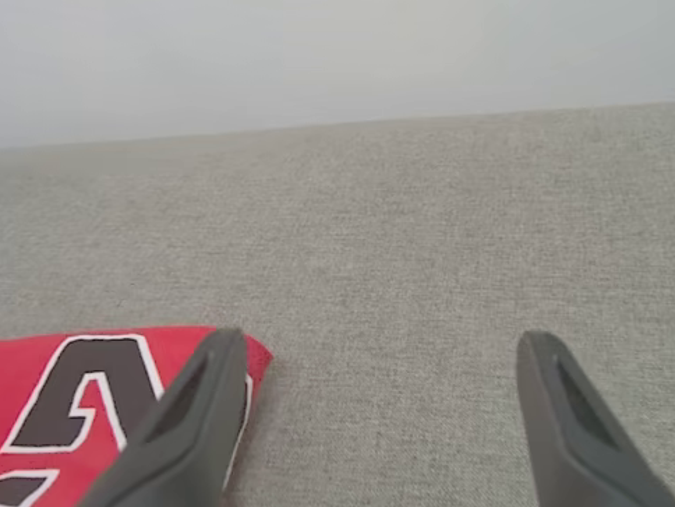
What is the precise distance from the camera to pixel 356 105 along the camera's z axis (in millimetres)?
604

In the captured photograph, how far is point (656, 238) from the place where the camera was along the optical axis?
0.871 ft

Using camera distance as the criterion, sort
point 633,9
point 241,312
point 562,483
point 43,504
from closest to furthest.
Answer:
point 562,483, point 43,504, point 241,312, point 633,9

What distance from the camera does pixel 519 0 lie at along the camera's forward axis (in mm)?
521

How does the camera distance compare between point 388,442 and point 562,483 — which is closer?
point 562,483

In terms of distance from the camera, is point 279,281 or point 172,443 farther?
point 279,281

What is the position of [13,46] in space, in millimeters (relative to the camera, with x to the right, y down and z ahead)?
(-292, -186, 622)

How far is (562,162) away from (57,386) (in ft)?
0.783

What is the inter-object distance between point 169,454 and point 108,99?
24.30 inches

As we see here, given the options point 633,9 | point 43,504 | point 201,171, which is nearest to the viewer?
point 43,504

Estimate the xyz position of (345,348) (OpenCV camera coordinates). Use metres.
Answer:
(0.003, 0.034, 0.251)

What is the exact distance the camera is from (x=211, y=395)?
0.092 m

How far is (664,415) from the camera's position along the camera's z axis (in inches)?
8.13

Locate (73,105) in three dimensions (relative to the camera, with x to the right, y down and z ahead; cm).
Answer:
(-24.9, -14.0, 65.4)

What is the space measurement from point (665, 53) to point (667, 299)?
36.0 centimetres

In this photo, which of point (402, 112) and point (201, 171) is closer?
point (201, 171)

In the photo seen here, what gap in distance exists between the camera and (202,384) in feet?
0.308

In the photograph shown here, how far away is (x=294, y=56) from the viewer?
0.586m

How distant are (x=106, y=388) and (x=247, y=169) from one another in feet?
0.608

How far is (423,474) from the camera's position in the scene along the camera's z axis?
208 millimetres

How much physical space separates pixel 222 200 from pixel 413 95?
0.286 meters

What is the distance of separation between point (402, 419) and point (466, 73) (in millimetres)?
409

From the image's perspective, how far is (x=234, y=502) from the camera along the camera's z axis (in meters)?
0.215
